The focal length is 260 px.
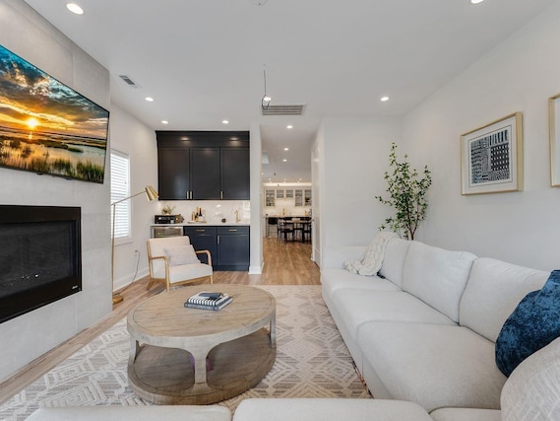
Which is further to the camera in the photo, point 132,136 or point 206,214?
point 206,214

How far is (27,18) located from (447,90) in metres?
4.27

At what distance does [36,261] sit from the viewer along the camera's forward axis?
81.7 inches

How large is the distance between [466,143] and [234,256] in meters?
3.97

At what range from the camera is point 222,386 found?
5.23 ft

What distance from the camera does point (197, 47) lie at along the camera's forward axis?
245cm

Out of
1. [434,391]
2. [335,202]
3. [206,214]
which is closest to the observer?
[434,391]

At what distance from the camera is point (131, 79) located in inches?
120

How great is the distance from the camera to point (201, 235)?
4921mm

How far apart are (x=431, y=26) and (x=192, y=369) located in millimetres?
3317

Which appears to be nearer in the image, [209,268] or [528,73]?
[528,73]

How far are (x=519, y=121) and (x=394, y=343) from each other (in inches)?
89.4

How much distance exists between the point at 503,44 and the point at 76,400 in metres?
4.38

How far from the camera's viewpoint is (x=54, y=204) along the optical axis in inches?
88.3

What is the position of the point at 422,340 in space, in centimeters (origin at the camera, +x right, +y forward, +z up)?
(77, 140, -70)

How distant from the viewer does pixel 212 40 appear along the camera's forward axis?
235 centimetres

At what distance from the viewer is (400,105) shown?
12.8 feet

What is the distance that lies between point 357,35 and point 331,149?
85.1 inches

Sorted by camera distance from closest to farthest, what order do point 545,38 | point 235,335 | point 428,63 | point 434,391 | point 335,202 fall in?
point 434,391
point 235,335
point 545,38
point 428,63
point 335,202

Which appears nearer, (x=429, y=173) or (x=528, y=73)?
(x=528, y=73)

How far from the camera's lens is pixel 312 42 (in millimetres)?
2393

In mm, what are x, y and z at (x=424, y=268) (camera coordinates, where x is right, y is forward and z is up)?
(1170, 2089, -471)

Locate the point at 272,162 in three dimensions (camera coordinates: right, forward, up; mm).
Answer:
(-255, 8030, 1507)
